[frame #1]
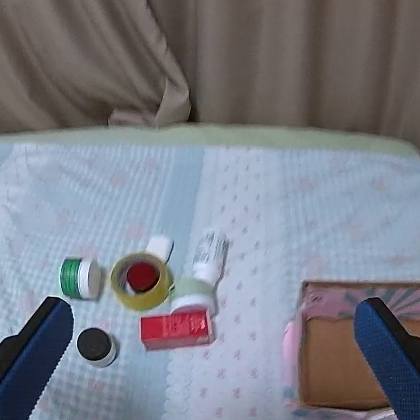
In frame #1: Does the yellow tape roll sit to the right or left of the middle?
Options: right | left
left
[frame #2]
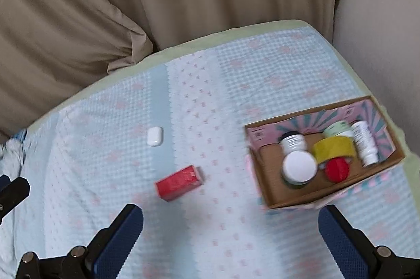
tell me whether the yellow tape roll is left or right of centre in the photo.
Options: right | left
right
